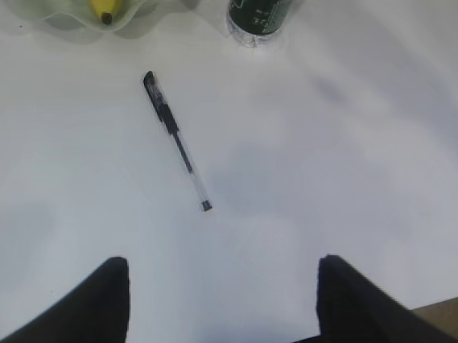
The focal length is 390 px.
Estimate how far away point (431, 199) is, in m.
0.415
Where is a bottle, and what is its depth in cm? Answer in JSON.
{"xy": [254, 20], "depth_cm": 38.1}
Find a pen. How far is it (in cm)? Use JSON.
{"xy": [163, 112], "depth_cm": 38.8}
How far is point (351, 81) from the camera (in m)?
0.436
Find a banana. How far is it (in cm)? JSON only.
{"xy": [106, 12], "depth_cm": 36.2}
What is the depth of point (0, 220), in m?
0.346
